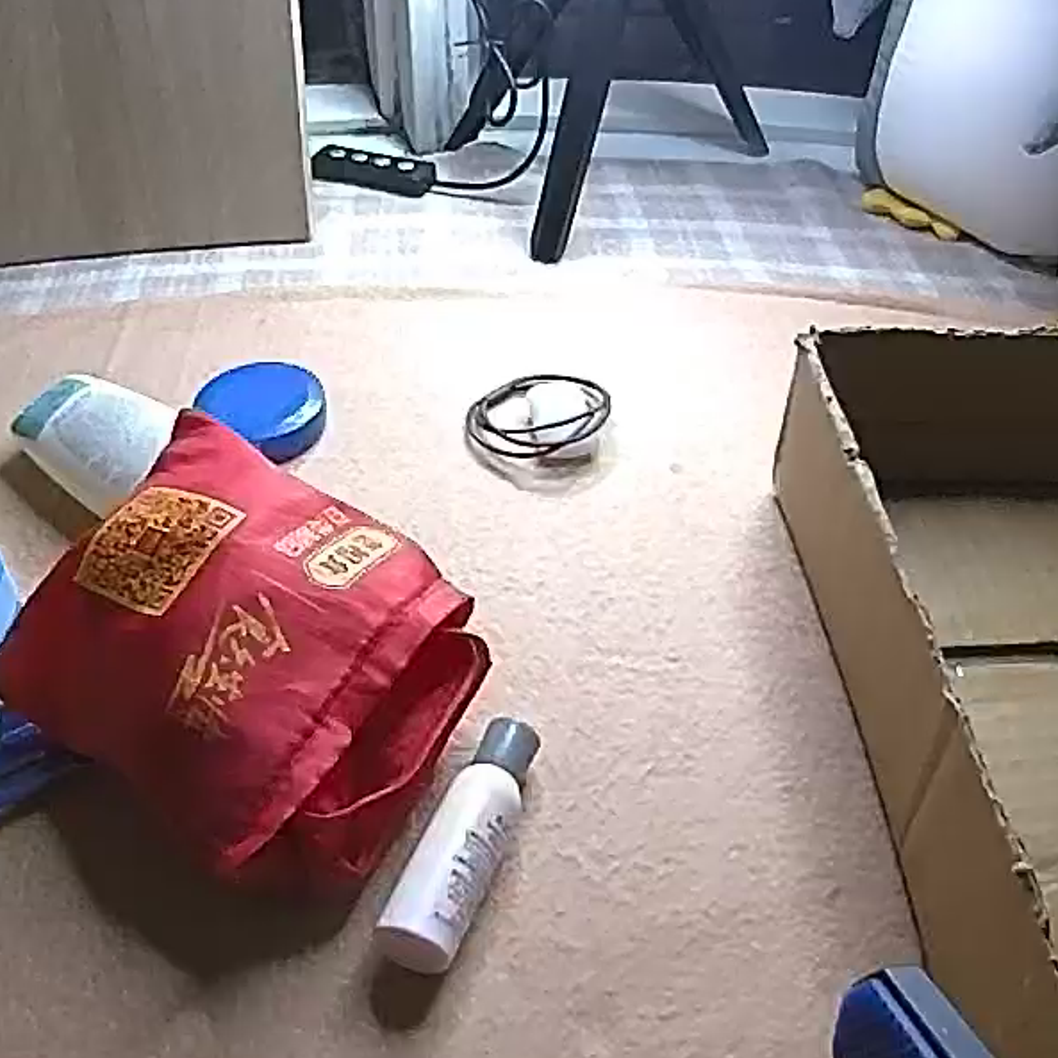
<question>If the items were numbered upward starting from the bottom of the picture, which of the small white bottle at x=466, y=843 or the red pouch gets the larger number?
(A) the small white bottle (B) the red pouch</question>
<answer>B</answer>
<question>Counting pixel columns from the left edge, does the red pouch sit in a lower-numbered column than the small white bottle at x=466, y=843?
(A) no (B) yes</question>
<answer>B</answer>
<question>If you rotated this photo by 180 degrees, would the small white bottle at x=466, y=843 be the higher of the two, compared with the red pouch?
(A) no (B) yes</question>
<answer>B</answer>
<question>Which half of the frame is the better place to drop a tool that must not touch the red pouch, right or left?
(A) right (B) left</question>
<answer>A</answer>
